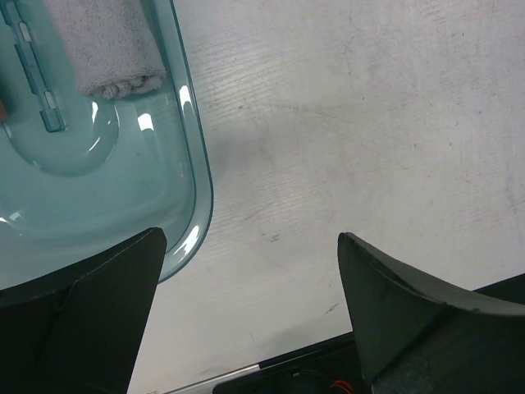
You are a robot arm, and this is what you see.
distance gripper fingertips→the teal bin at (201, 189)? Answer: approx. 8.8 cm
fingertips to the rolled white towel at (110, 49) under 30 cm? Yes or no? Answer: yes
